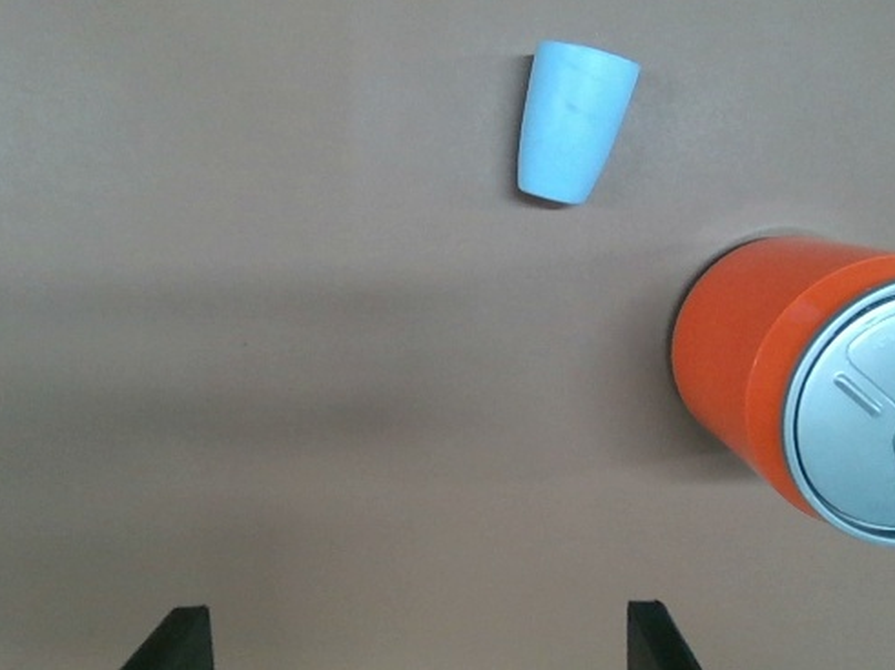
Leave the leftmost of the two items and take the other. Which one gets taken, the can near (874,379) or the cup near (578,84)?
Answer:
The can.
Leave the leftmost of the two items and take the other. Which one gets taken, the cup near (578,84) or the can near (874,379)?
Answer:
The can.
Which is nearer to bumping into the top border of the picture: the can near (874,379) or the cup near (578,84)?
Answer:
The cup.
